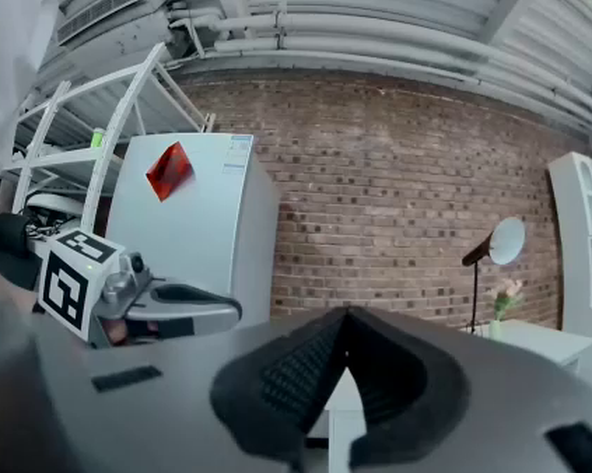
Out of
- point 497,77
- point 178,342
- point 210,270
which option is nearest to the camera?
point 178,342

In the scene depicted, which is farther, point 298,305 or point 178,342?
point 298,305

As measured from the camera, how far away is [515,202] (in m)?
0.997

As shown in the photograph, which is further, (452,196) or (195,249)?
(452,196)

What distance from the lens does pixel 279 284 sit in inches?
47.29

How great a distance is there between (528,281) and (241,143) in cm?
190.8

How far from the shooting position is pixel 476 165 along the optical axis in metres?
1.068

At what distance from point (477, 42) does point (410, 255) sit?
4.988 ft

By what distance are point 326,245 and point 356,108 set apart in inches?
37.54

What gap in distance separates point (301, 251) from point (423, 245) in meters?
0.708

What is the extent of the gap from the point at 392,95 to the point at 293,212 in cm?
111.5

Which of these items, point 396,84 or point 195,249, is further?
point 396,84

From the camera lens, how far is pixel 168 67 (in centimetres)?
144.4

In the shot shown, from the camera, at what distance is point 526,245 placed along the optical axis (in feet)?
3.157

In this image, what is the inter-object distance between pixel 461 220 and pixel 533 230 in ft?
2.312

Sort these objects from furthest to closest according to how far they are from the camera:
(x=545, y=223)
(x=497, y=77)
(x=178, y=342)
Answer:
1. (x=545, y=223)
2. (x=497, y=77)
3. (x=178, y=342)

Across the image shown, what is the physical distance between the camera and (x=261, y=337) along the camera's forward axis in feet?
0.263

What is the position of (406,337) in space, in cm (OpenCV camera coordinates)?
(4.0, 4.1, 7.2)

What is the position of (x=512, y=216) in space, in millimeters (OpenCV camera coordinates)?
(1495, -77, 998)

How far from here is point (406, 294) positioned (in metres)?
1.089

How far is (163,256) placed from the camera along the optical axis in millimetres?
635

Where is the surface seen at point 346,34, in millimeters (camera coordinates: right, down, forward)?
(270, -1369, 1020)

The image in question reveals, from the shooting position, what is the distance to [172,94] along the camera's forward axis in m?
1.364
